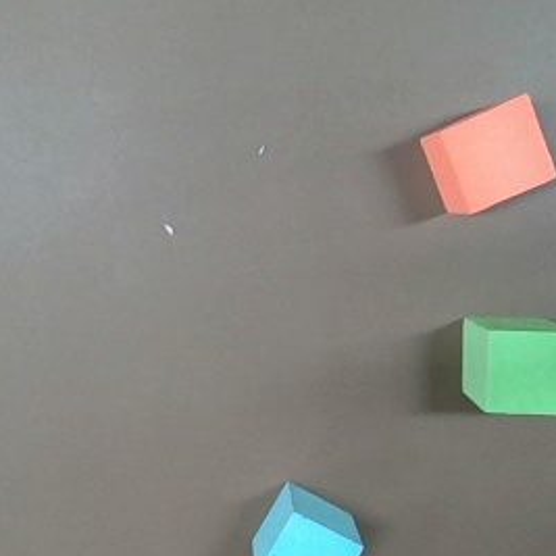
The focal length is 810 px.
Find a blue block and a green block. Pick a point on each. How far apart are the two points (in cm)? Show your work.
Blue block: at (307, 542), depth ≈ 58.7 cm
Green block: at (515, 359), depth ≈ 55.5 cm
Difference across the image ≈ 19.4 cm
Depth difference = 58.7 − 55.5 = 3.2 cm
Distance = √(difference across the image² + depth difference²) = √(19.4² + 3.2²) = 19.7 cm
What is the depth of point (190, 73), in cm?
59.1
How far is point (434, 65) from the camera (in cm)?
58.5
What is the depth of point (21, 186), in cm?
60.9
